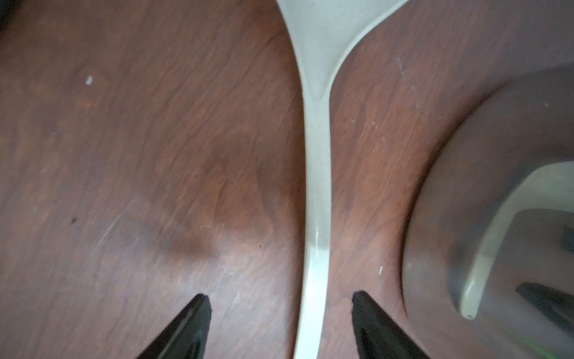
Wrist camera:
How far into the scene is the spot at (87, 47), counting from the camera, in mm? I'd estimate 85 millimeters.
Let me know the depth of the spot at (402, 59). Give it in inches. Its depth is about 4.8 inches.
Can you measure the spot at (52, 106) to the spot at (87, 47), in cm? Close to 2.8 centimeters.
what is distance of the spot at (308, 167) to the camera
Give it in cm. The camera is 11.6 centimeters from the spot at (308, 167).
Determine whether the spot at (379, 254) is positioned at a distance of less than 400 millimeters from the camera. yes
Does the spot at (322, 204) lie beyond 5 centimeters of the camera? yes
